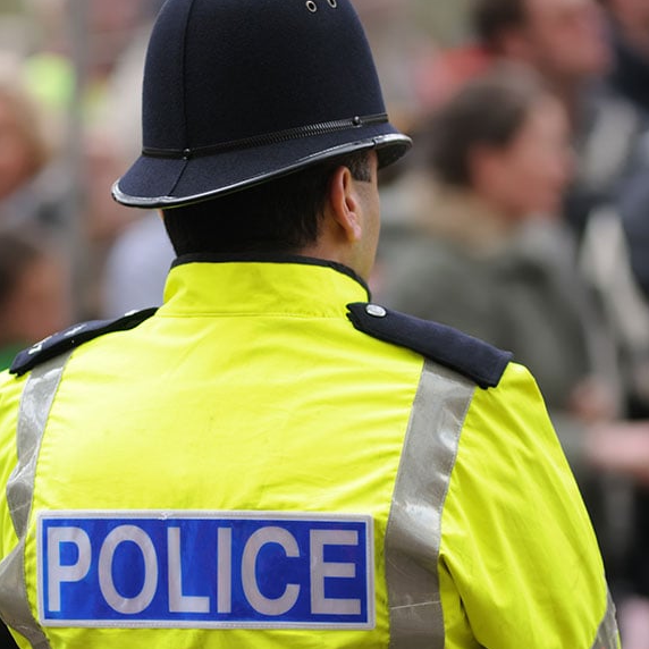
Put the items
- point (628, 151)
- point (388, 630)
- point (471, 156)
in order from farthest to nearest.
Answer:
point (628, 151), point (471, 156), point (388, 630)

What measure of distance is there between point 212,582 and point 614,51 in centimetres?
713

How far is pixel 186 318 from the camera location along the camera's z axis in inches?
169

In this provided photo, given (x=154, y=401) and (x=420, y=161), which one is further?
(x=420, y=161)

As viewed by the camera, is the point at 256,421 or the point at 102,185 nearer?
the point at 256,421

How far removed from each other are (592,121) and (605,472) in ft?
6.36

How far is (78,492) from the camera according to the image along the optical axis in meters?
4.13

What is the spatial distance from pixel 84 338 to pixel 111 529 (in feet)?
1.29

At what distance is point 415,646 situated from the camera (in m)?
3.98

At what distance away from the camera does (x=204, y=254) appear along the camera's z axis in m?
4.26

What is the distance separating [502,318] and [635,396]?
100cm

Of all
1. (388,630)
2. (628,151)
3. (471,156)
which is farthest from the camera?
(628,151)

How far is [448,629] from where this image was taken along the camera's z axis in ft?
13.1

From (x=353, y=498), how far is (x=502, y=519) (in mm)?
173

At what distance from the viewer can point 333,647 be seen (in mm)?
3953

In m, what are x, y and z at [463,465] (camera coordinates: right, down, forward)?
(0.15, 0.15, 3.98)

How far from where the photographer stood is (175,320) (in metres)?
4.30

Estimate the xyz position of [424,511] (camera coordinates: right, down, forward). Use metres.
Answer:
(0.11, 0.20, 3.93)

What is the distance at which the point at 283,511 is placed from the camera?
3957 mm

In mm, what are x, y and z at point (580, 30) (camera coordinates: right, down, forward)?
(697, -802, 10218)

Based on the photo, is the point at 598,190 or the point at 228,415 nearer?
the point at 228,415

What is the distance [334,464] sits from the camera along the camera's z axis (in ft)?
13.0

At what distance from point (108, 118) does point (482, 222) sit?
1.67 m
